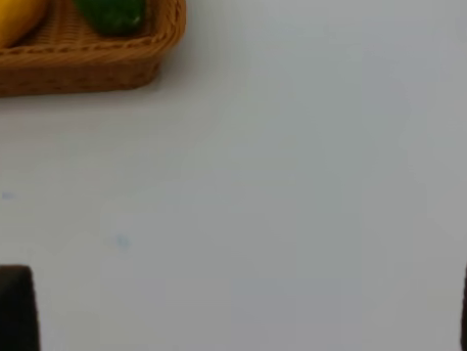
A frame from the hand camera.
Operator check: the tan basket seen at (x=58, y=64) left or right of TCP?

left

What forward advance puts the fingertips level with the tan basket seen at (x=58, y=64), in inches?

14.9 inches

